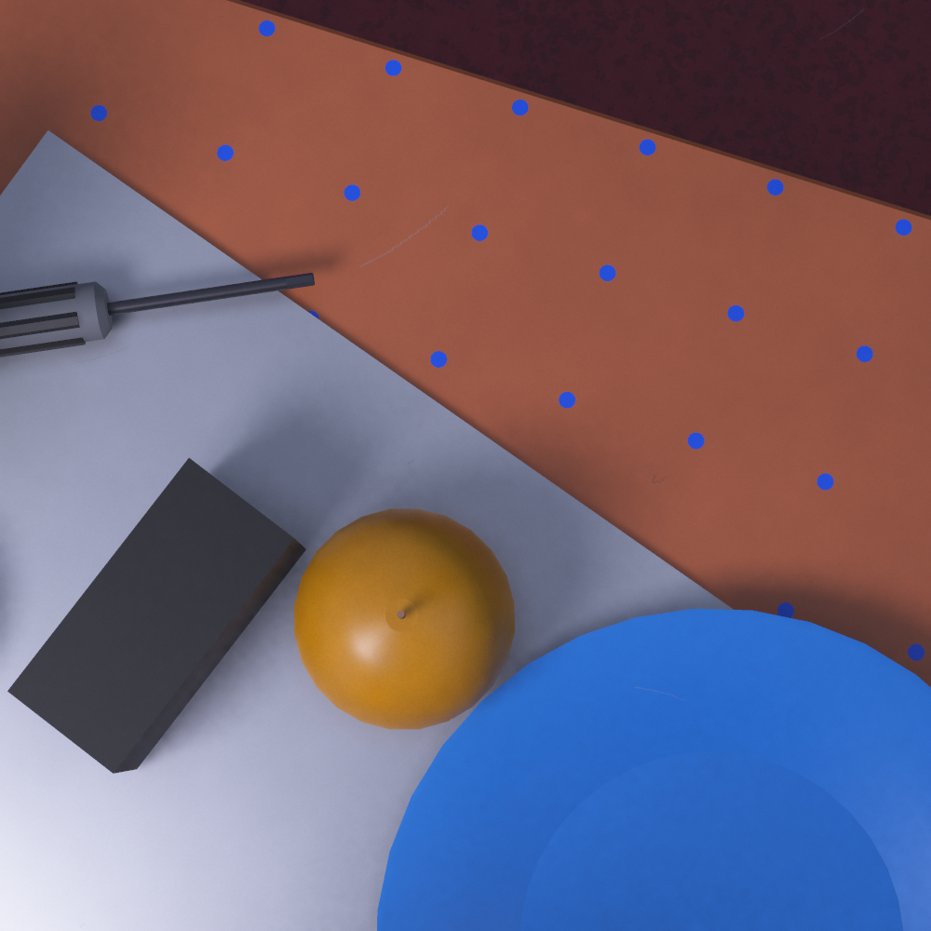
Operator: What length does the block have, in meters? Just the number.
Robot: 0.100
